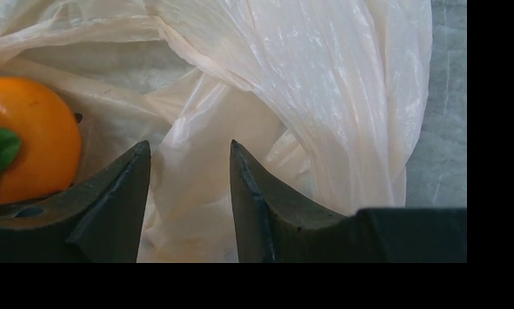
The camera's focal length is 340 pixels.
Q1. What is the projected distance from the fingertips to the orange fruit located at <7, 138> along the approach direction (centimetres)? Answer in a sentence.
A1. The remaining forward travel before the fingers are even with the orange fruit located at <7, 138> is 1.6 cm.

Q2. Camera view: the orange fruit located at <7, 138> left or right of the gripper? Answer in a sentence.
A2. From the hand's current position, the orange fruit located at <7, 138> is to the left.

